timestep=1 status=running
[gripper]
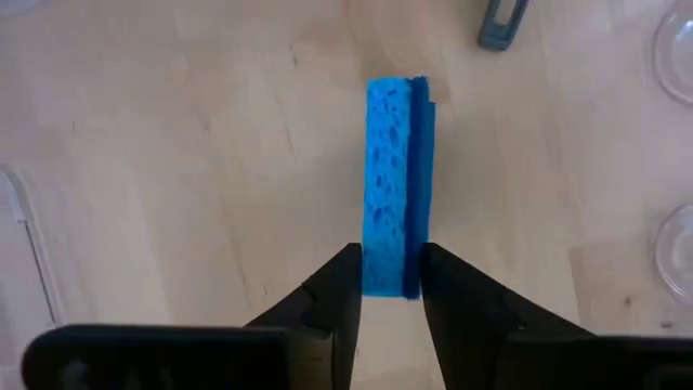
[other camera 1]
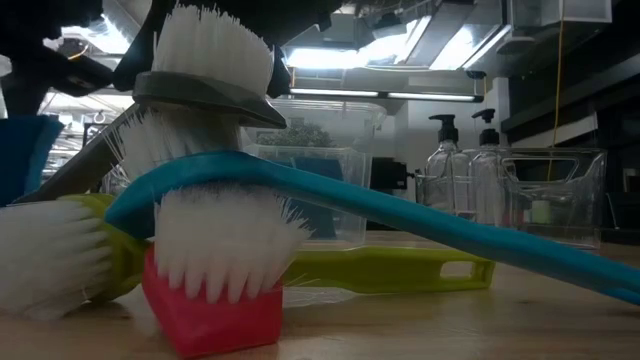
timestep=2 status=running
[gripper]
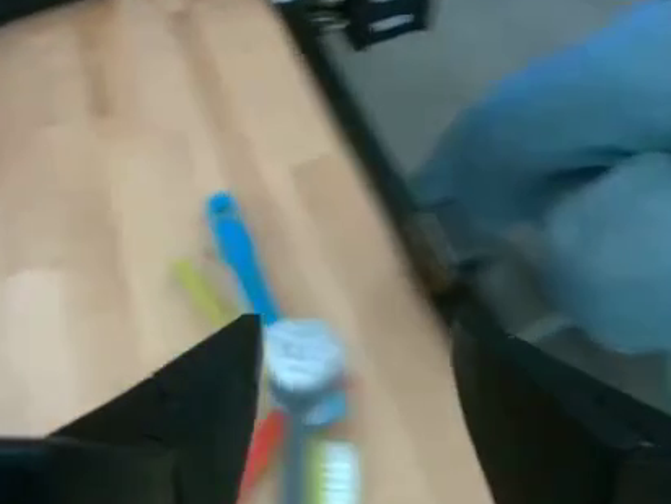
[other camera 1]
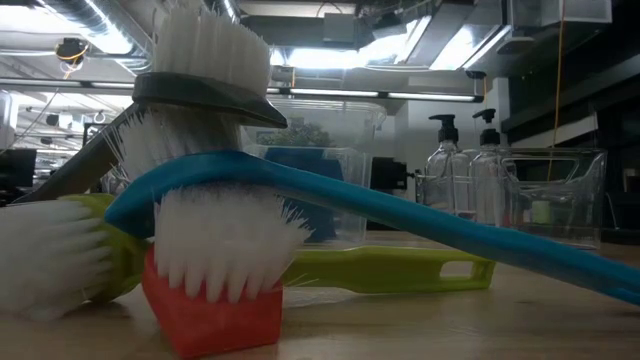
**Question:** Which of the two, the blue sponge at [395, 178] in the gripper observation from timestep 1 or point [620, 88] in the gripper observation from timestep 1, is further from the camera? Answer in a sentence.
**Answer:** Of the two, the blue sponge at [395, 178] in the gripper observation from timestep 1 and point [620, 88] in the gripper observation from timestep 1, the farther is point [620, 88] in the gripper observation from timestep 1.

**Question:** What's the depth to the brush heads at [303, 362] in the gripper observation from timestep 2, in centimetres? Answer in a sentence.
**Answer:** From the lens, the brush heads at [303, 362] in the gripper observation from timestep 2 is about 24.6 centimetres away.

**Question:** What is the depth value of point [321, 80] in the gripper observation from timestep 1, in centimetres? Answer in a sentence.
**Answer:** The estimated depth of point [321, 80] in the gripper observation from timestep 1 from the camera is 19.3 centimetres.

